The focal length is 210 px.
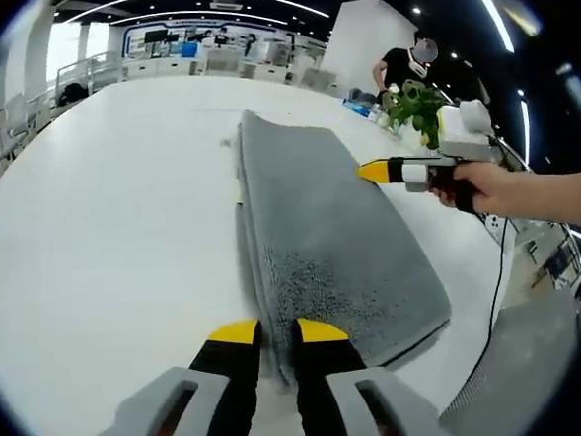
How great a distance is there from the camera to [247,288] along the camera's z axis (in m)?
0.138

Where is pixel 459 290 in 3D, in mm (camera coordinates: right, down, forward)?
(227, 94, 199)

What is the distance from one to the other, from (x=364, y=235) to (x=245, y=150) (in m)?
0.169

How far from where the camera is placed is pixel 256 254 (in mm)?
150

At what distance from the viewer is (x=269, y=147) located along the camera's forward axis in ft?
0.854

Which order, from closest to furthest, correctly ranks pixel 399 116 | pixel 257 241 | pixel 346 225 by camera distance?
pixel 257 241, pixel 346 225, pixel 399 116

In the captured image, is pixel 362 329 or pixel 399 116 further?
pixel 399 116

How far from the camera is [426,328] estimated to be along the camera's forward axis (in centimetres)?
12.3

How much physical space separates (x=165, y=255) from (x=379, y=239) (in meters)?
0.183

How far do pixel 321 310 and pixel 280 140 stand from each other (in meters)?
0.232

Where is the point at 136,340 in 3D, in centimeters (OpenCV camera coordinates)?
(-9.4, 7.4, 8.5)

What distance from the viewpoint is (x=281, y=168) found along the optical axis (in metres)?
0.231

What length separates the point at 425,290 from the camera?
0.488 ft

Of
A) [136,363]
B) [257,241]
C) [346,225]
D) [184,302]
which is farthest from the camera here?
[346,225]

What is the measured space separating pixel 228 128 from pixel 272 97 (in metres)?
0.369

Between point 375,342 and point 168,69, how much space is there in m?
2.813

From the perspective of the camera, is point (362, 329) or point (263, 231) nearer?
point (362, 329)

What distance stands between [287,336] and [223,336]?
0.042m

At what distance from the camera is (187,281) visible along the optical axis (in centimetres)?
12.7

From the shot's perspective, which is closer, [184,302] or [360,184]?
[184,302]

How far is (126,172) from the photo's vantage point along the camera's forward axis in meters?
0.184

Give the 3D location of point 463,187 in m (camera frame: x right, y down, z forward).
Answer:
(0.219, -0.040, 0.195)

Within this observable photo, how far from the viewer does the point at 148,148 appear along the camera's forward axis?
226 millimetres
